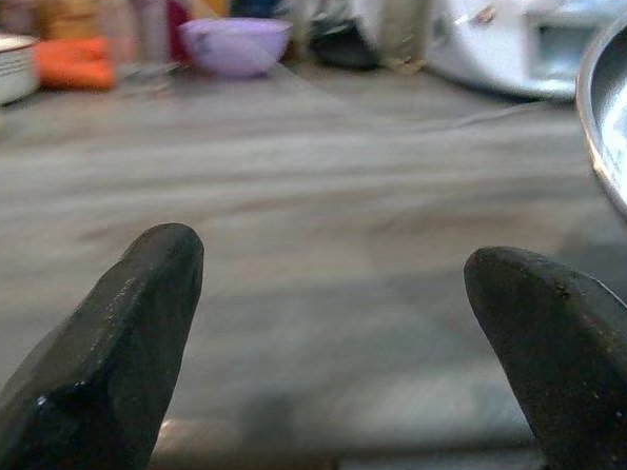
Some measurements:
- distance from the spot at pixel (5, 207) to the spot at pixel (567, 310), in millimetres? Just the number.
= 246
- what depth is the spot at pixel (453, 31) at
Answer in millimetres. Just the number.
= 489
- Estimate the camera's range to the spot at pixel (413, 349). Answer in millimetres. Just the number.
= 143
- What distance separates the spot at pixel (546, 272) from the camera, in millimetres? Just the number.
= 80
